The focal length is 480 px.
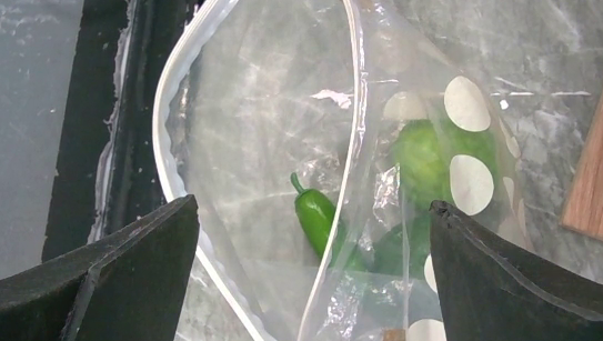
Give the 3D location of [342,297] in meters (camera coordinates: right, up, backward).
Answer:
(0.016, -0.047, -0.183)

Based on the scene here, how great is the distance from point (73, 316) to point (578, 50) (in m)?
0.387

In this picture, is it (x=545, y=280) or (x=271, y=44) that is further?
(x=271, y=44)

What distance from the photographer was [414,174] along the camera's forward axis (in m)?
0.208

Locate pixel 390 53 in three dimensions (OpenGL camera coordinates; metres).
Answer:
(0.039, 0.051, -0.208)

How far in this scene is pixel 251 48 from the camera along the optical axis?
16.58 inches

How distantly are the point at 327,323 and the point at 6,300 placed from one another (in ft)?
0.402

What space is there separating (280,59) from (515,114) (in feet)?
0.646

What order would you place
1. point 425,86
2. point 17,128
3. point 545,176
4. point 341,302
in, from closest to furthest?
point 341,302
point 425,86
point 545,176
point 17,128

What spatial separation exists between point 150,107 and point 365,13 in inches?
11.02

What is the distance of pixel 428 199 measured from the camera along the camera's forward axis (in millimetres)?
212

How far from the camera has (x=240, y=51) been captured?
1.387 feet

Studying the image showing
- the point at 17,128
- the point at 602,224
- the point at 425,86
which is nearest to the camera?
the point at 425,86

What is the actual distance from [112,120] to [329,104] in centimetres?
19.4

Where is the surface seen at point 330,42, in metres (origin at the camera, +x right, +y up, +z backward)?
(0.025, 0.108, -0.403)

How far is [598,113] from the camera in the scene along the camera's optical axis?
0.334 metres

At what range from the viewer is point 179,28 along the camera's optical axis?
0.440m

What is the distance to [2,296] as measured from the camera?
0.079 metres

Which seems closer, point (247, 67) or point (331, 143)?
point (331, 143)

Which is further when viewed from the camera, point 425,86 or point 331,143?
point 331,143

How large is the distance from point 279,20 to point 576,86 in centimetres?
24.8

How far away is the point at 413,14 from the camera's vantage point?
0.390m

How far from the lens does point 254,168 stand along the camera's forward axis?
1.312 ft
